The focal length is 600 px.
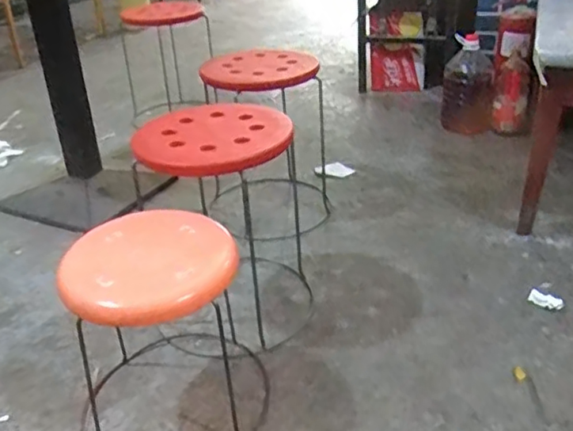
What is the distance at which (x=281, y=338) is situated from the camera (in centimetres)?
124.5

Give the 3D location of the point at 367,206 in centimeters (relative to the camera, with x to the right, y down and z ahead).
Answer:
(23.1, -2.6, 172.1)

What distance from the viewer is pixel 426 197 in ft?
5.850

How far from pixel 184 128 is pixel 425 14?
65.87 inches

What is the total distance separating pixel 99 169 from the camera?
1.881 meters

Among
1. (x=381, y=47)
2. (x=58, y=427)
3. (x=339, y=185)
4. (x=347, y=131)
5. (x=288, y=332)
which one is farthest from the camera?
(x=381, y=47)

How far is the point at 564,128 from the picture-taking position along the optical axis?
2.160 meters

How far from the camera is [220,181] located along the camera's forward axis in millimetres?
1844

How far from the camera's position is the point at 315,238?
1587 millimetres

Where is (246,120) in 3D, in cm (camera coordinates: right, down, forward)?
(-7.8, -18.7, 118.3)

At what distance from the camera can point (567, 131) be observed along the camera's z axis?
215.3 centimetres

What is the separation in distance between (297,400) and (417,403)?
0.216 metres

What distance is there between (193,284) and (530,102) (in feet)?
5.091

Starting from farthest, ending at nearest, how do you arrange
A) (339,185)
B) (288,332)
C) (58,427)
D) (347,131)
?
1. (347,131)
2. (339,185)
3. (288,332)
4. (58,427)

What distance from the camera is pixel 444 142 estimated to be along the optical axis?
212.5cm

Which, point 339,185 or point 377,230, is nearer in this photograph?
point 377,230

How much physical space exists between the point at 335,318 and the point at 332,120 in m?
1.240

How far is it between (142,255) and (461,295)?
0.762m

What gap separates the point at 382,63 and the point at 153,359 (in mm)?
1824

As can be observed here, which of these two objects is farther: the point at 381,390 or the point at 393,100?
the point at 393,100

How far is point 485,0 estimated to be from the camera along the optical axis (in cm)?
223.7

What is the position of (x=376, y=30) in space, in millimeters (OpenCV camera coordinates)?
(383, -788, 2572)

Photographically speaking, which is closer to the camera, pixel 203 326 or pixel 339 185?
pixel 203 326
